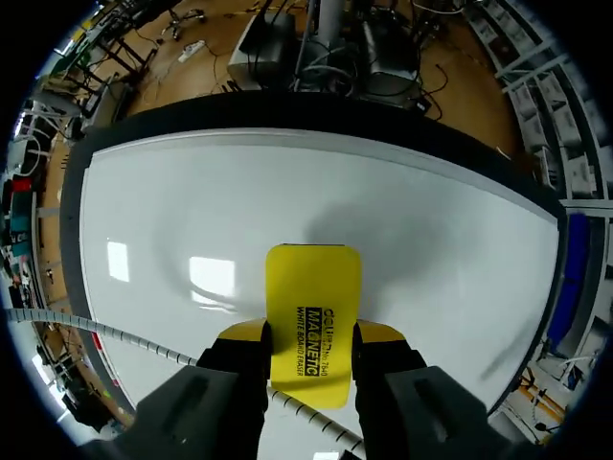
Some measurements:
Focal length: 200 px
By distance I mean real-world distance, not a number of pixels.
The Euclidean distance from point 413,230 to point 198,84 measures 144.1 cm.
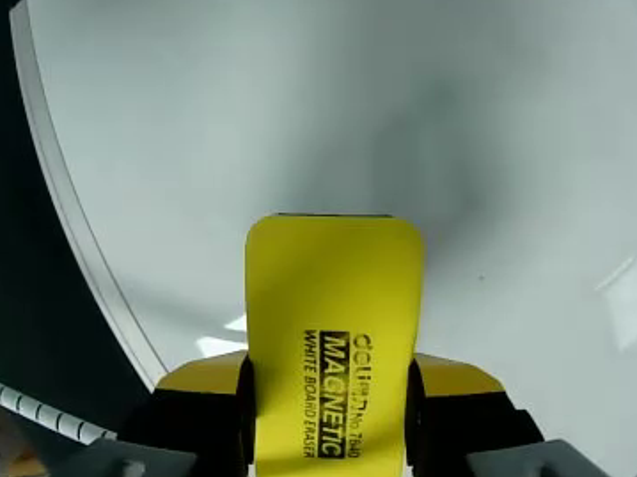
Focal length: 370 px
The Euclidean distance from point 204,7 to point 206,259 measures 12.5 cm.
